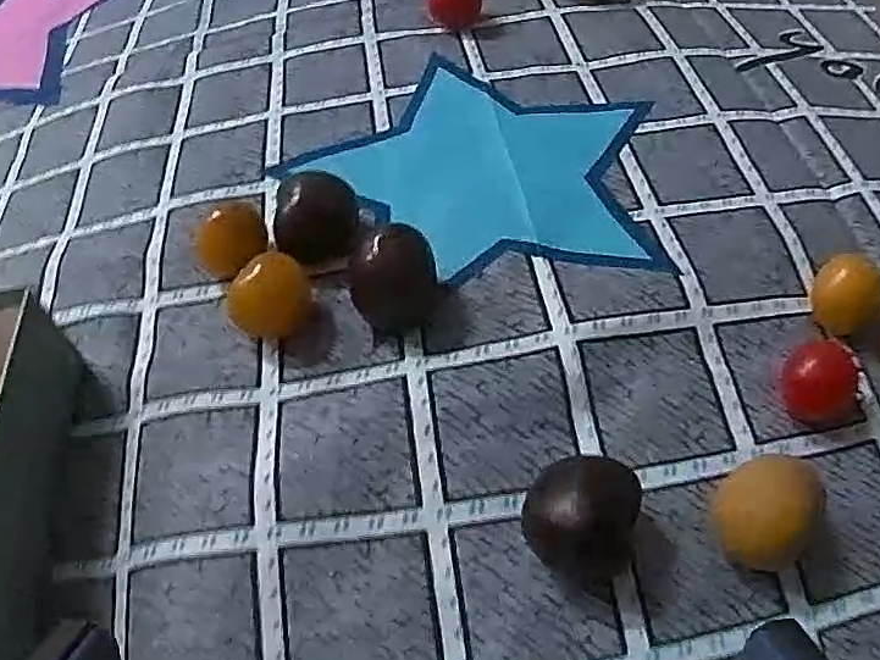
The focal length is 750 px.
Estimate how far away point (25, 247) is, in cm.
24.3
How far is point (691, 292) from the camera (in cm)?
20.0
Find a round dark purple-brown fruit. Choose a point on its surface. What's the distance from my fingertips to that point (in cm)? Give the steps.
Where the fingertips would meet: pixel (430, 604), depth ≈ 13.1 cm
Round dark purple-brown fruit: pixel (582, 508), depth ≈ 15.0 cm
Ahead = object depth − fingertip depth = 15.0 − 13.1 = 1.9 cm
Right of the fingertips ≈ 3.1 cm
Down from the fingertips ≈ -1.5 cm
Straight-line distance = √(ahead² + right² + down²) = √(1.9² + 3.1² + (-1.5)²) = 3.9 cm
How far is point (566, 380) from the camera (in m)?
0.189
